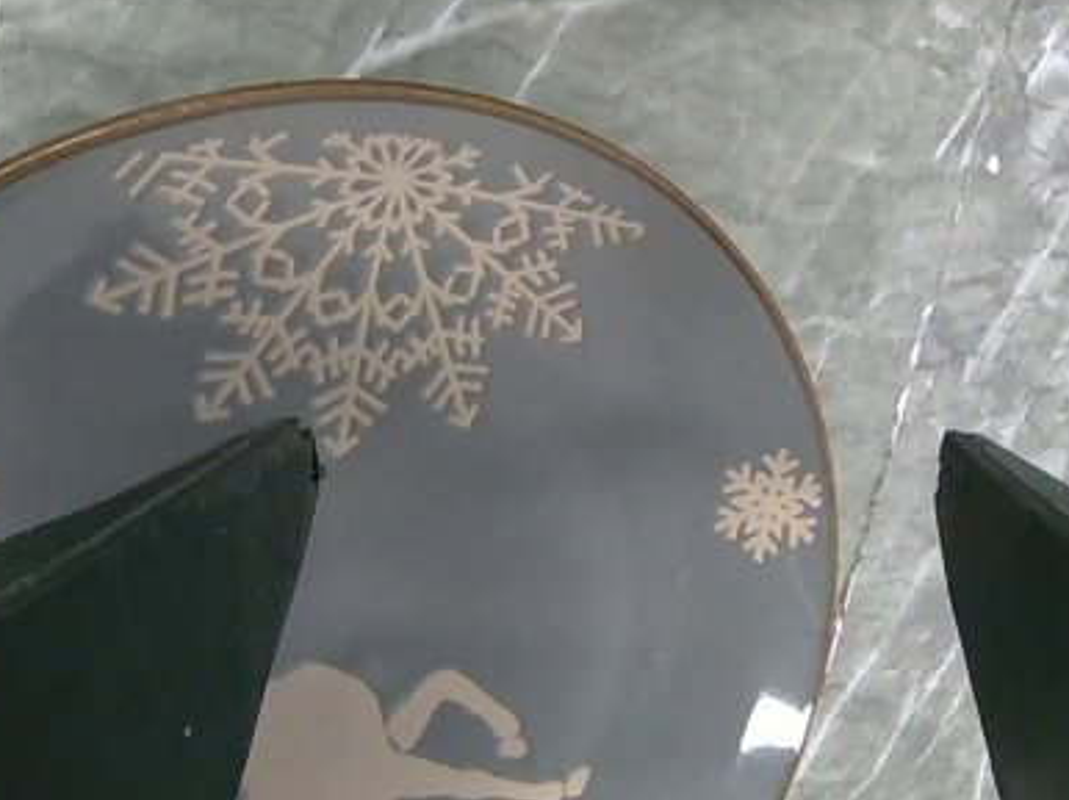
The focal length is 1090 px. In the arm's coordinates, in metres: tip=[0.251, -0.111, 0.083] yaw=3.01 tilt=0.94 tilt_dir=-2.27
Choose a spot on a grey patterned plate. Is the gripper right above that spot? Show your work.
Grey patterned plate: pixel (394, 485)
Spot straight below the gripper: (433, 380)
Gap right in the picture ≈ -0.006 m
Gap up in the picture ≈ -0.020 m
Picture right, in the arm's axes = (cos(yaw), sin(yaw)) = (cos(3.01), sin(3.01)) = (-0.991, 0.131)
Picture up, in the arm's axes = (-sin(yaw), cos(yaw)) = (-0.131, -0.991)
Move = gap right * picture right + gap up * picture up = -0.006 * (-0.991, 0.131) + (-0.020) * (-0.131, -0.991) = (0.009, 0.019) m
Goal = tip + move = (0.251, -0.111) + (0.009, 0.019) = (0.260, -0.092) m
Length of the move = sqrt(0.009^2 + 0.019^2) = 0.021 m
Lined up (within 0.02 m)? 0.021 >= 0.02, so no
